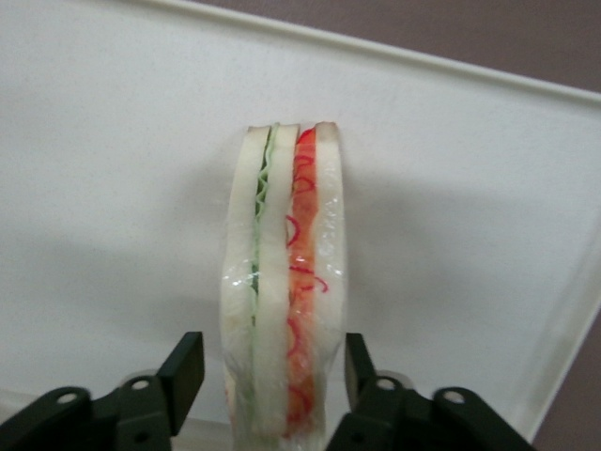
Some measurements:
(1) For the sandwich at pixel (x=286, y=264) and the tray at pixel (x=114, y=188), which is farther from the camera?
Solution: tray
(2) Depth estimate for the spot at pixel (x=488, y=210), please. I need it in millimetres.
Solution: 202
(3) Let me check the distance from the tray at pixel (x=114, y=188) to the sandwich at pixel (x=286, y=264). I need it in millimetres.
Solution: 117
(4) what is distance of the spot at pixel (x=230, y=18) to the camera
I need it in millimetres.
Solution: 174
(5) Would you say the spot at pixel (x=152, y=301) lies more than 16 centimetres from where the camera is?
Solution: Yes
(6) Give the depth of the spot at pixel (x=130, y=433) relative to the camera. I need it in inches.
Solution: 3.3
